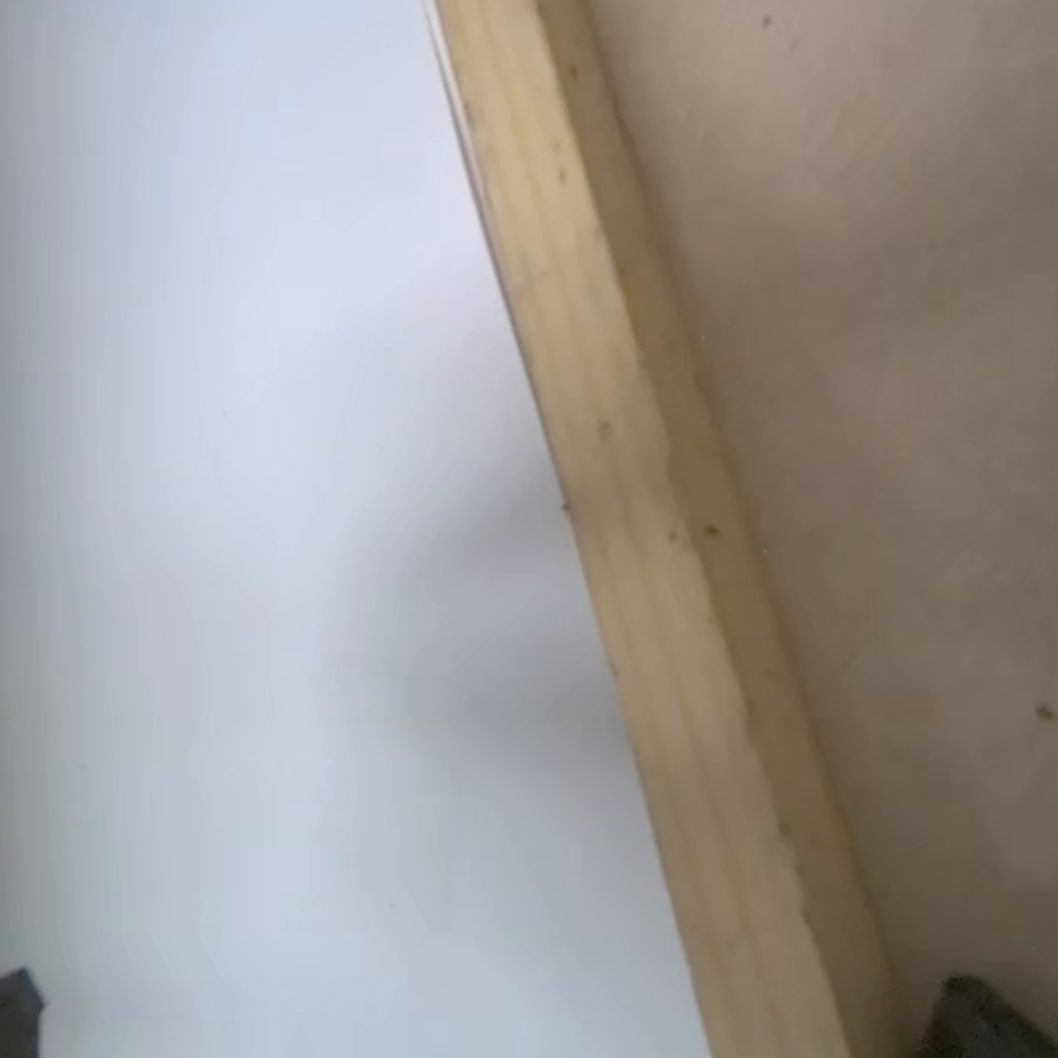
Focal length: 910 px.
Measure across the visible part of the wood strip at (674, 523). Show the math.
Physical size ≈ 2.0 cm
Edges: (579, 550), (740, 506)
Size in the image = √((740 - 579)² + (550 - 506)²) = 167 px
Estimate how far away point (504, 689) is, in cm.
12.5
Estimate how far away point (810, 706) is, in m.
0.109
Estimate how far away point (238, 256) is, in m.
0.162
